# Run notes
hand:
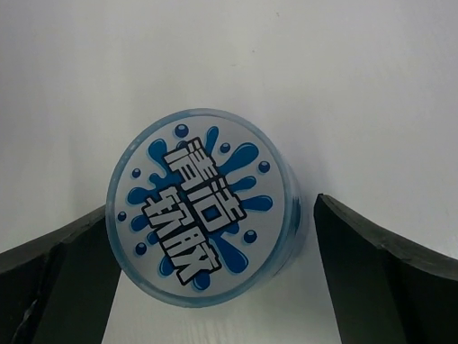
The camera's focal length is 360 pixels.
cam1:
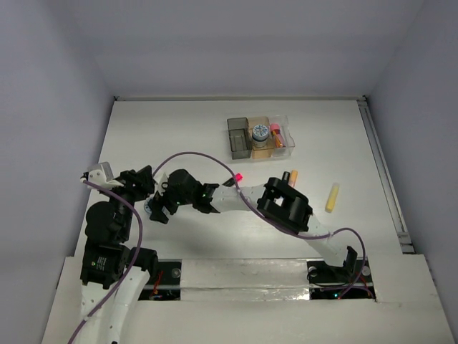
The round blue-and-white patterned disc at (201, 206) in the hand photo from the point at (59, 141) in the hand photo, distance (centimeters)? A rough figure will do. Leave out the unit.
15
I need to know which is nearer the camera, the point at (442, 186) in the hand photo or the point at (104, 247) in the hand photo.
point at (104, 247) in the hand photo
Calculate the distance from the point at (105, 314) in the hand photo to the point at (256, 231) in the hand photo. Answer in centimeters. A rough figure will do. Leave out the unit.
6
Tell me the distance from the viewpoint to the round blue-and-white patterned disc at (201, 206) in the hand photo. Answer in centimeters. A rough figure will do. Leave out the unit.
12
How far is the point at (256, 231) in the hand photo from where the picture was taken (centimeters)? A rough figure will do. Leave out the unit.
11
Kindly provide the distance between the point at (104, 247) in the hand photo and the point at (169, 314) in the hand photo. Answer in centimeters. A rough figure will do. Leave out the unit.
8
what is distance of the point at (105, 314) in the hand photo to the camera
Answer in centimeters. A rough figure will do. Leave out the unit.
13
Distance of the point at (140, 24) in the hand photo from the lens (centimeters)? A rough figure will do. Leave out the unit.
23
